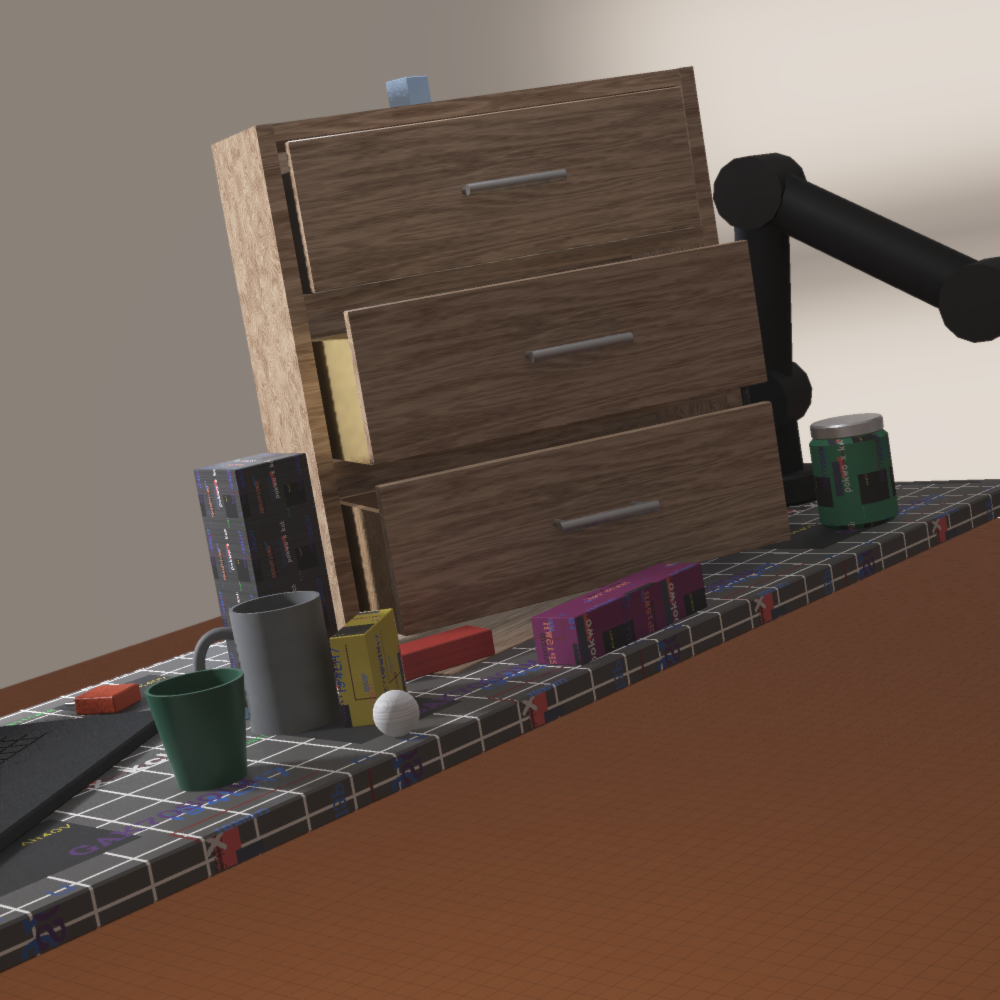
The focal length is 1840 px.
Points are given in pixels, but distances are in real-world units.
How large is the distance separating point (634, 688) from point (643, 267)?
10.994ft

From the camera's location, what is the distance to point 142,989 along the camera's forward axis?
3.422 m

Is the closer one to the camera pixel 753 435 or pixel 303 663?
pixel 303 663

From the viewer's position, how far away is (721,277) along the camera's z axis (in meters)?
1.755

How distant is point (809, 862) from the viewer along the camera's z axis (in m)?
3.501

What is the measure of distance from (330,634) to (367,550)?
0.107m

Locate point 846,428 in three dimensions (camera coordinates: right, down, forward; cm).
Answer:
(35.6, -7.3, 188.4)

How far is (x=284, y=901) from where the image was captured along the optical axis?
3769mm

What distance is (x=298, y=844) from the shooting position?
412.5cm

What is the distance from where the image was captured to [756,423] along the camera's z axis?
177.9 centimetres

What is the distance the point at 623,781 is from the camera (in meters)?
4.188

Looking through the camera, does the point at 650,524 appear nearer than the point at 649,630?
No

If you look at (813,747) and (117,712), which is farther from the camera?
(813,747)

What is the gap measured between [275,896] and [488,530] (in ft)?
7.606

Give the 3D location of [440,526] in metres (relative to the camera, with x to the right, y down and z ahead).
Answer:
(-0.054, 0.024, 1.660)

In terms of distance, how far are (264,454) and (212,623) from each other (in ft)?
17.636

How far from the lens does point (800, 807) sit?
381.7 cm
